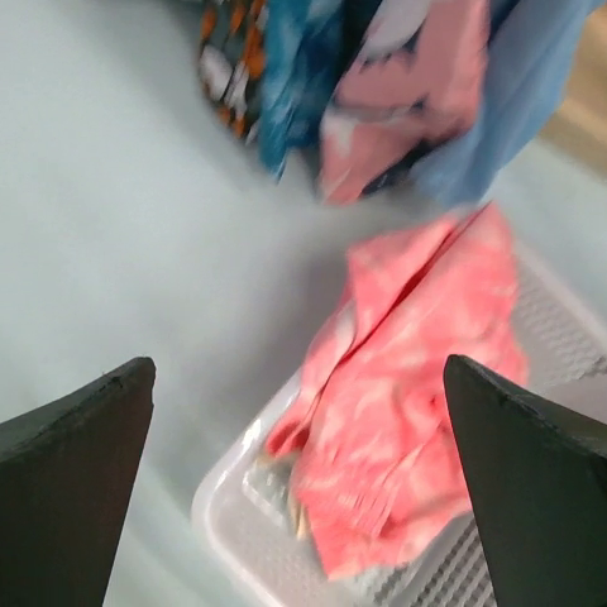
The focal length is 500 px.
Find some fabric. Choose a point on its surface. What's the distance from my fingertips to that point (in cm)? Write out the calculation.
Where the fingertips would meet: pixel (299, 365), depth ≈ 14.9 cm
Fabric: pixel (378, 486), depth ≈ 42.1 cm
Ahead = object depth − fingertip depth = 42.1 − 14.9 = 27.2 cm
Right of the fingertips ≈ 6.5 cm
Down from the fingertips ≈ 13.5 cm
Straight-line distance = √(ahead² + right² + down²) = √(27.2² + 6.5² + 13.5²) = 31.1 cm
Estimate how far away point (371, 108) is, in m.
0.37
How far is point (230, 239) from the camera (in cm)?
47.3
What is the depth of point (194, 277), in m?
0.46
